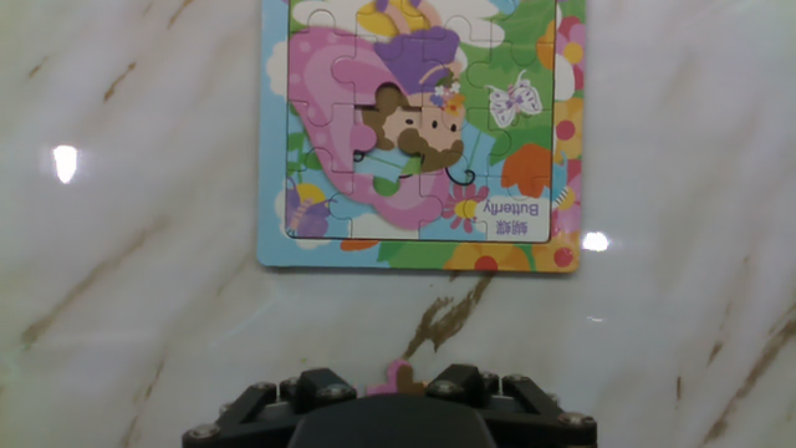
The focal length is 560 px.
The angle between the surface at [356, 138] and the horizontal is 3 deg.
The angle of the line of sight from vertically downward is 3 deg.
